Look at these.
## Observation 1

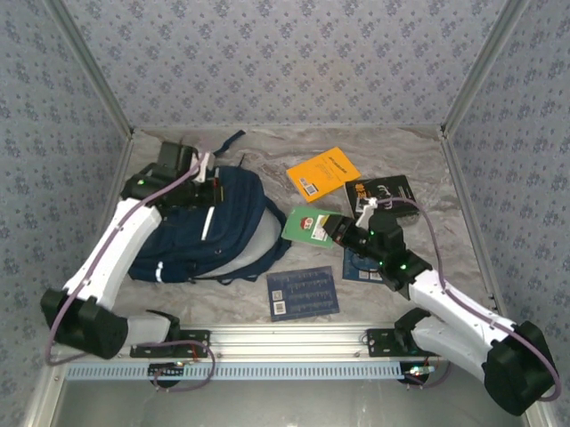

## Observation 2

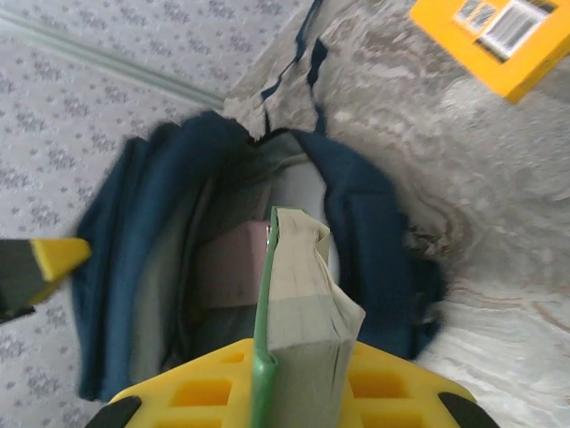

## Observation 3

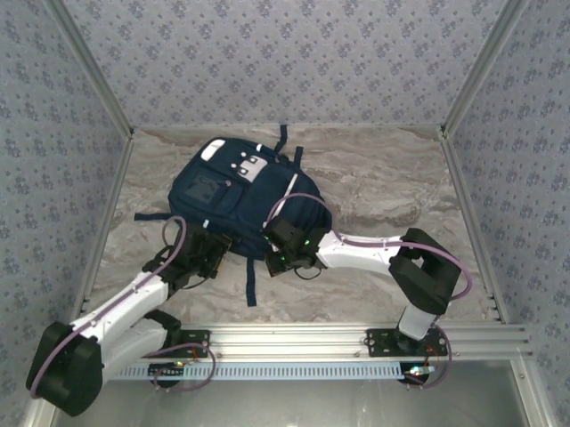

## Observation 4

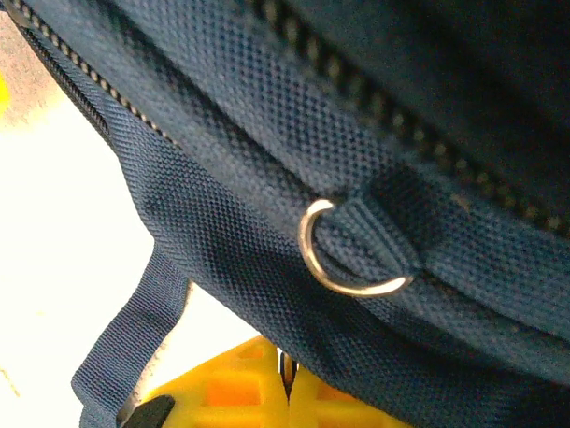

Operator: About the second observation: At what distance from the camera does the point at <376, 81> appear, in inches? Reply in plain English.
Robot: Approximately 14.7 inches.
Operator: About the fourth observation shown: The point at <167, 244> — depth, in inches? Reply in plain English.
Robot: Maybe 3.0 inches.
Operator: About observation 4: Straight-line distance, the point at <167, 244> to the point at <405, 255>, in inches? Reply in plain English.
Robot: Somewhere around 1.9 inches.
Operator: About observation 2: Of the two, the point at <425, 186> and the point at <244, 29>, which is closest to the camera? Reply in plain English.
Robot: Looks like the point at <425, 186>.
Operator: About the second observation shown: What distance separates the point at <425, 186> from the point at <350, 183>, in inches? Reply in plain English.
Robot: 3.2 inches or so.
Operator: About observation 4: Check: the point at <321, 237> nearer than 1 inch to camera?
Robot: no
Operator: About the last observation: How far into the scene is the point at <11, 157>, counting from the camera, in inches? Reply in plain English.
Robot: Depth: 6.8 inches.
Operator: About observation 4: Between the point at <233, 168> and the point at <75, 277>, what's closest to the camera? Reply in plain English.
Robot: The point at <233, 168> sits closer.
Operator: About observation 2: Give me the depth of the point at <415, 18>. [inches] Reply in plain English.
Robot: About 12.3 inches from the camera.
